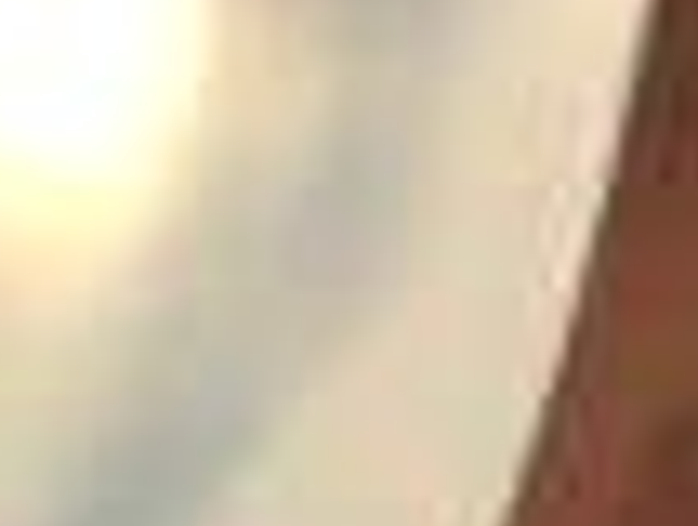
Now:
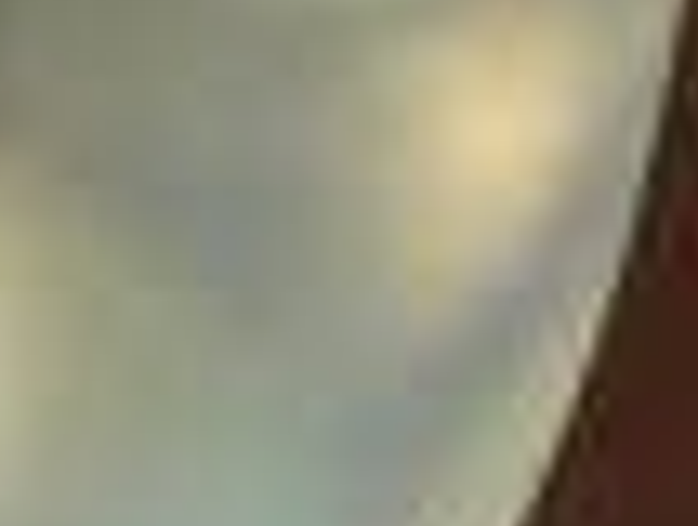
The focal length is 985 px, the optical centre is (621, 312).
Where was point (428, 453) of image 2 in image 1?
out of view
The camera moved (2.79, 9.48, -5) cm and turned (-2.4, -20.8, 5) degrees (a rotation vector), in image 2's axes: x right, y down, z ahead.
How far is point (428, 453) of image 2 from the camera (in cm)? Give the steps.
Same point in image 1: out of view, so can't triangulate
Depth by eye ≈ 22.3 cm
